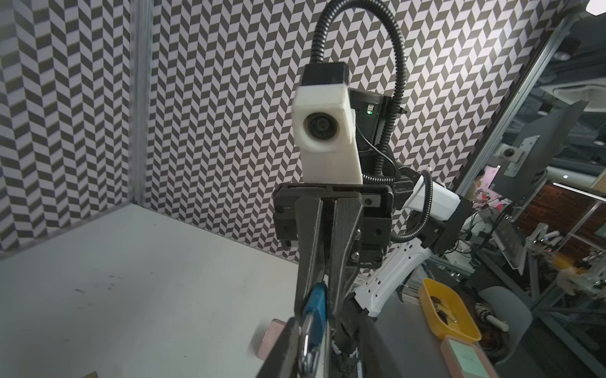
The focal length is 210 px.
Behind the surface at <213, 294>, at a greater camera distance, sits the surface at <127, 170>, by 129 millimeters.
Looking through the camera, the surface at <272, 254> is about 741 millimeters away.
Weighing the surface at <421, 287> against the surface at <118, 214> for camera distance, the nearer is the surface at <118, 214>.
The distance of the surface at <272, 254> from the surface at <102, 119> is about 570 millimeters.
